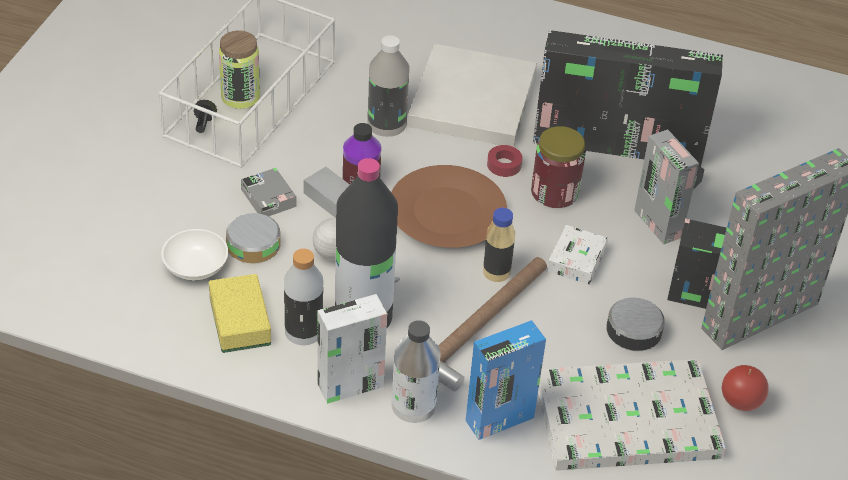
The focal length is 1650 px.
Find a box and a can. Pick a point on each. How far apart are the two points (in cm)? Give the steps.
Box: at (696, 263), depth ≈ 249.6 cm
Can: at (253, 238), depth ≈ 256.8 cm
Gap across the image ≈ 67.8 cm
Depth gap = 256.8 − 249.6 = 7.2 cm
Distance = √(gap across the image² + depth gap²) = √(67.8² + 7.2²) = 68.2 cm
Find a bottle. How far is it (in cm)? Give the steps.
Location: (415, 374)
Edge pixels: (393, 370), (438, 372)
Apparent size = √((438 − 393)² + (372 − 370)²) = 45 px
Real size ≈ 6.3 cm
Distance from the camera = focal length × real size / apparent size = 1650 × 6.3 / 45 = 231.0 cm
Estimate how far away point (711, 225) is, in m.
2.512
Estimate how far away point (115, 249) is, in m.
2.586
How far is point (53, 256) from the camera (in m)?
2.569
